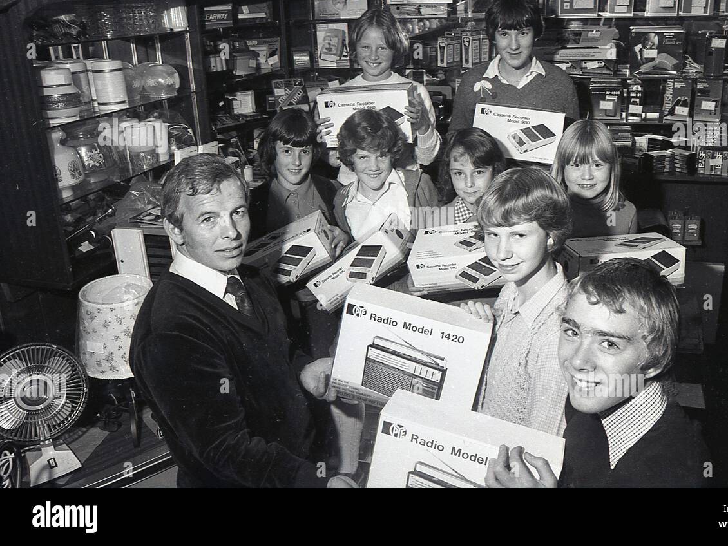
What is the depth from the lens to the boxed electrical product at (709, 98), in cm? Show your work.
Edges: (707, 79), (707, 122)
True size parallel to the image plane ≈ 26.5 cm
Size in pixels = 122 - 79 = 43 px
Focal length ≈ 660 px
Distance from the camera = focal length · true size / size in pixels = 660 · 26.5 / 43 = 406.7 cm
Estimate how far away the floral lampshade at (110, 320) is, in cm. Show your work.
Edges: (119, 274), (97, 379)
True size parallel to the image plane ≈ 39.3 cm
Size in pixels = √((119 - 97)² + (379 - 274)²) = 107 px
Distance from the camera = focal length · true size / size in pixels = 660 · 39.3 / 107 = 242.4 cm
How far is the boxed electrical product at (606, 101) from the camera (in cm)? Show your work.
Edges: (606, 78), (606, 120)
True size parallel to the image plane ≈ 26.9 cm
Size in pixels = 120 - 78 = 42 px
Distance from the camera = focal length · true size / size in pixels = 660 · 26.9 / 42 = 422.7 cm
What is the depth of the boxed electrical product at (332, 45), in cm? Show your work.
Edges: (333, 23), (333, 67)
True size parallel to the image plane ≈ 30.8 cm
Size in pixels = 67 - 23 = 44 px
Distance from the camera = focal length · true size / size in pixels = 660 · 30.8 / 44 = 462.0 cm
